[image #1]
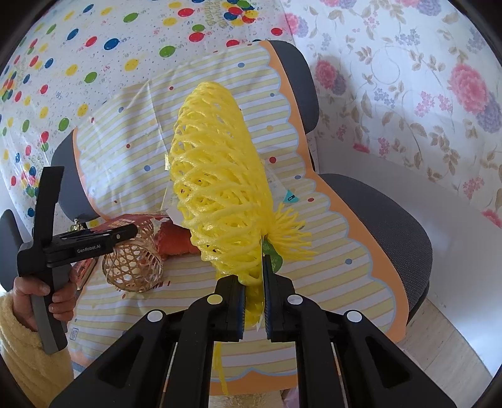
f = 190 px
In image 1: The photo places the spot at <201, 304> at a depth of 0.074 m.
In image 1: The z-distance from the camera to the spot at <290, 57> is 0.328 m.
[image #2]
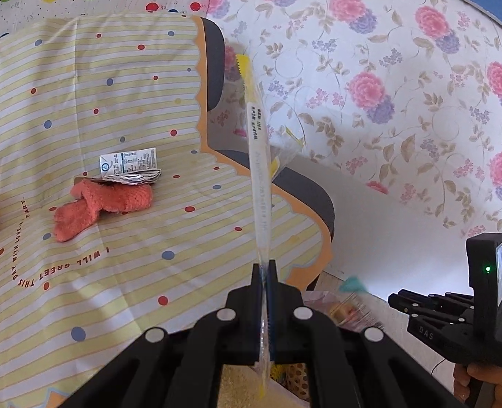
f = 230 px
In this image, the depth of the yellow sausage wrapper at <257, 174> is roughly 0.116 m.
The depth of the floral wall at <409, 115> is 0.479 m.
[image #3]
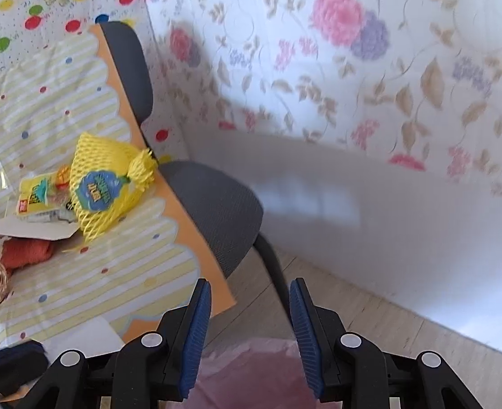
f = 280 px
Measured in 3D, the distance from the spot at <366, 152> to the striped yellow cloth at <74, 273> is 0.543 m.
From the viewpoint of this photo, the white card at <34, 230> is 0.342 m away.
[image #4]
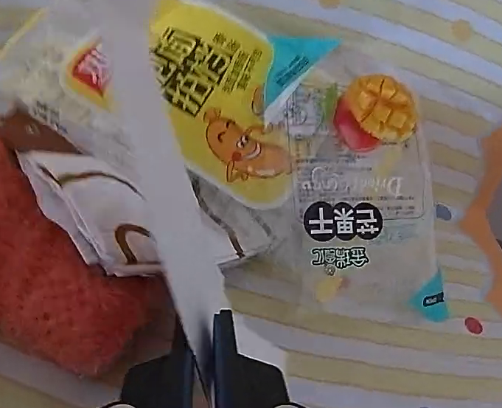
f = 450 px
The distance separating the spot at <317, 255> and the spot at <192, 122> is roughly 0.082 m.
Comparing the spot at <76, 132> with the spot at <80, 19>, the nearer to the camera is the spot at <76, 132>.
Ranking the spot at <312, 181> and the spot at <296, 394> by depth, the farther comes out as the spot at <312, 181>.
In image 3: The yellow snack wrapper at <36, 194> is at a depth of 0.395 m.
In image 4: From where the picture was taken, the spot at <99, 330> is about 0.138 m away.
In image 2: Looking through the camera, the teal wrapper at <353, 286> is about 0.798 m away.
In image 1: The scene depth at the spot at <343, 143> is 0.627 m.
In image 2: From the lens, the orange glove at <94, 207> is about 0.241 m away.
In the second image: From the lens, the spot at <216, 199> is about 0.354 m away.
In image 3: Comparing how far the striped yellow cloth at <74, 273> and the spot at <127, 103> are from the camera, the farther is the spot at <127, 103>.
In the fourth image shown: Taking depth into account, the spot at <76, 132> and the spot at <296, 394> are 0.142 m apart.
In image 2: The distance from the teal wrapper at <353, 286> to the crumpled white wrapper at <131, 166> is 0.857 m.
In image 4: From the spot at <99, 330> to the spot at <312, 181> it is 0.116 m.
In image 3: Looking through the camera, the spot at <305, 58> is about 0.489 m away.
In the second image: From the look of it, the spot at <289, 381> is 0.379 m from the camera.
